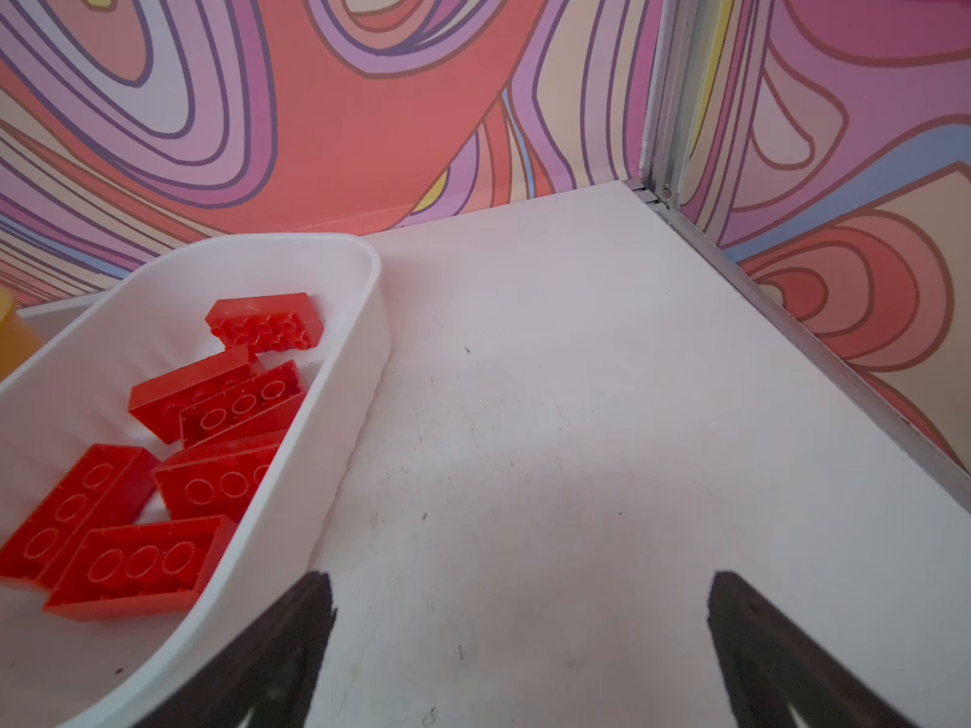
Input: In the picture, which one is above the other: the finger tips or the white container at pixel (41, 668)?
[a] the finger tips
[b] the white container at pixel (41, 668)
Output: a
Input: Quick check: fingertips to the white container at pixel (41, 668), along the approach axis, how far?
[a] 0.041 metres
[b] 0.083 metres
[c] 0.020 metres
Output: a
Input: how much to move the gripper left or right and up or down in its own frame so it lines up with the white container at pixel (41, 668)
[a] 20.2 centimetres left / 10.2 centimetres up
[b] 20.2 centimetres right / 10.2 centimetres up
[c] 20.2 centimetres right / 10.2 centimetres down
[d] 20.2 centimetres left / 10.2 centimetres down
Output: d
